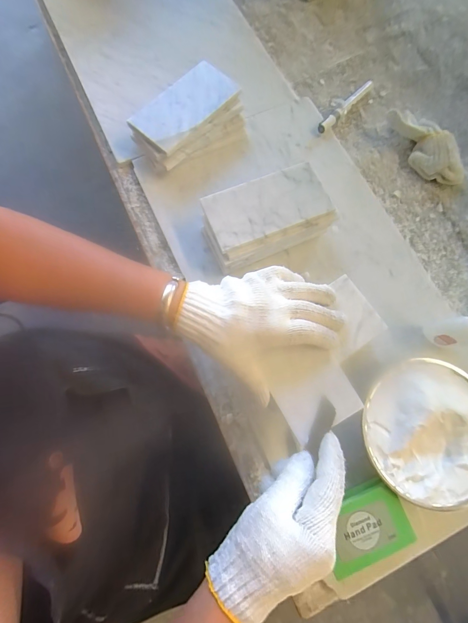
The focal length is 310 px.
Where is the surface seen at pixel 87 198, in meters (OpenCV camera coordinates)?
(-0.610, -0.473, 1.283)

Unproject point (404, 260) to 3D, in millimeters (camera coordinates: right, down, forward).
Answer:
(238, -71, 429)

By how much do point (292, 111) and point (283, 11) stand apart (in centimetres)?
23.2

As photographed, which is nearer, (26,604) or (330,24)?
(26,604)

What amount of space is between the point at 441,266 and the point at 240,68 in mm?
449

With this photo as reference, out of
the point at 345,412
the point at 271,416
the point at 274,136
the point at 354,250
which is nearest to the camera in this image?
the point at 345,412

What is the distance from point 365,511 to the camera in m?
0.318

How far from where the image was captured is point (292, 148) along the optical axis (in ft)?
1.539

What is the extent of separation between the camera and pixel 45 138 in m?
1.208

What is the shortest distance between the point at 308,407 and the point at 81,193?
133.4 centimetres

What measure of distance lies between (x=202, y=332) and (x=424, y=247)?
0.354 metres

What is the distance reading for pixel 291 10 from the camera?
55.6cm

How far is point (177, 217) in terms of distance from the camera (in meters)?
0.430

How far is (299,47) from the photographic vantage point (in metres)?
0.538

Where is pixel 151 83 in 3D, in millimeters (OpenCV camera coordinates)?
(-127, -351, 471)

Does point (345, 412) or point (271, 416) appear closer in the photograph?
point (345, 412)

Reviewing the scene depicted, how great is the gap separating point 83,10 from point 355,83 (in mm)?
470

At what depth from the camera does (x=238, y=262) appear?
0.384 m

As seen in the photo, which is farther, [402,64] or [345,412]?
[402,64]

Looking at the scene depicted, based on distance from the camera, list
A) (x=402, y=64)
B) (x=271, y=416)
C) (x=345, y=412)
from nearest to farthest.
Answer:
(x=345, y=412) → (x=271, y=416) → (x=402, y=64)

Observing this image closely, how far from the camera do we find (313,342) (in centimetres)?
30.5

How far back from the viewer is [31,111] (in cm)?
125.2

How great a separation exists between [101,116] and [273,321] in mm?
421
